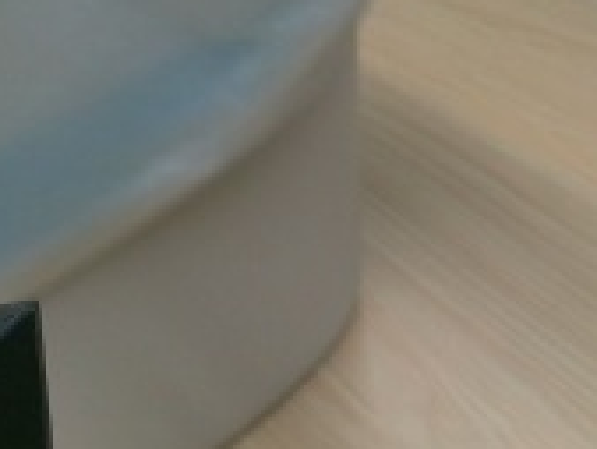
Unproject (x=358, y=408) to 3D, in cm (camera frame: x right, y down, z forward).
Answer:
(2.3, 7.1, 29.1)

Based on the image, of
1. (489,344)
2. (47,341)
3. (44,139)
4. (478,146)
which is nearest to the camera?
(44,139)

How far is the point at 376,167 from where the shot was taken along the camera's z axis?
0.397 m

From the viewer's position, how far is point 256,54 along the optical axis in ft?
0.656

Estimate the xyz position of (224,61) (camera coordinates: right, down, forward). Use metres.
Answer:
(-0.018, -0.040, 0.196)

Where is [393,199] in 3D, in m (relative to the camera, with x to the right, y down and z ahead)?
(0.047, -0.012, 0.378)

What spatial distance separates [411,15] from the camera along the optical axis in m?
0.510

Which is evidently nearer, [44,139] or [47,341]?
[44,139]

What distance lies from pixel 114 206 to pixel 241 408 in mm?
118

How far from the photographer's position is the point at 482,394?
0.952 ft

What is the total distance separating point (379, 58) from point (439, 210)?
14.3 cm

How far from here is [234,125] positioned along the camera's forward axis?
0.201m

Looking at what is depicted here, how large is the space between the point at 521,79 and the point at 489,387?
217 millimetres

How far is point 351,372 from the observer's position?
11.95 inches

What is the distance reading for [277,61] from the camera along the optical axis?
20.4cm

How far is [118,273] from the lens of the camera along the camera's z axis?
0.209 metres

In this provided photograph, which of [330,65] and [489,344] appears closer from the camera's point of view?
[330,65]

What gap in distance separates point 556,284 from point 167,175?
0.659 ft

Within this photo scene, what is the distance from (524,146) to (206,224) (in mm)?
229

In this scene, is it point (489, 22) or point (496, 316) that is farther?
point (489, 22)

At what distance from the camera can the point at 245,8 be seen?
19.5cm

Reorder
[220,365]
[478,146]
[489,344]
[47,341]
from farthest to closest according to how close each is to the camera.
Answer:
[478,146] → [489,344] → [220,365] → [47,341]

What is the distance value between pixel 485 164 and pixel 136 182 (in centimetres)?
24.3
